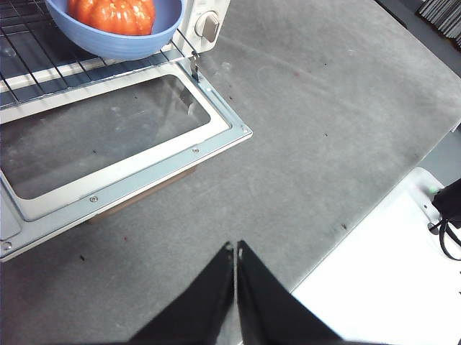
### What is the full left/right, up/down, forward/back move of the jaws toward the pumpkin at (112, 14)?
12.8 centimetres left, 10.5 centimetres up, 27.1 centimetres forward

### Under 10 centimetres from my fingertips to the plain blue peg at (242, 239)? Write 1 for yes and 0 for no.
no plain blue peg in this image

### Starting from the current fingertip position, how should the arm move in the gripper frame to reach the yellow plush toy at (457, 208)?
yellow plush toy not found

